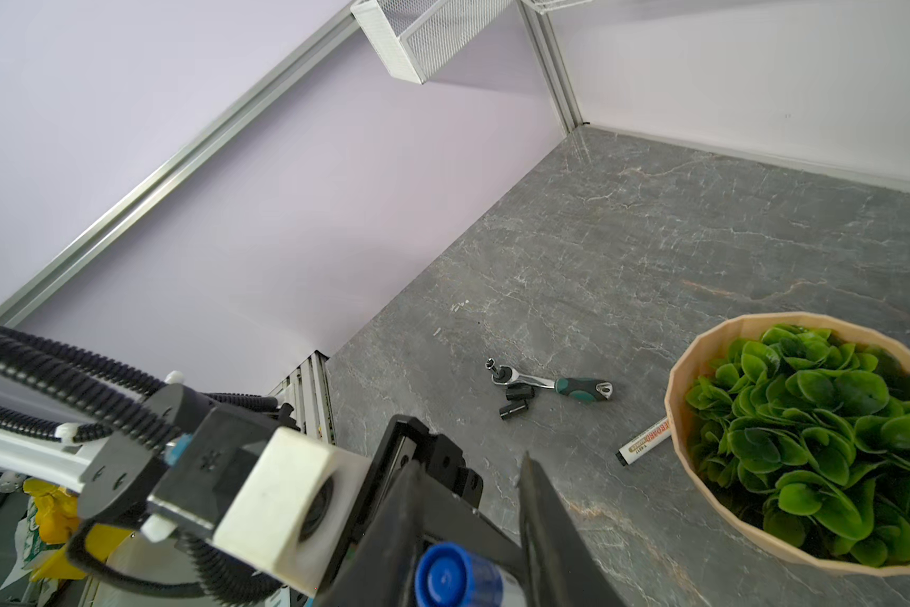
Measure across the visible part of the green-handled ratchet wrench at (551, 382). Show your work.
Actual size ~ 14.7 cm
Edge pixels: (490, 371), (611, 394)
Apparent size = sqrt((611 - 490)**2 + (394 - 371)**2) = 123 px
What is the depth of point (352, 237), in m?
0.68
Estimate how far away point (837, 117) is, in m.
0.39
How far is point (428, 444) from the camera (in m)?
0.19
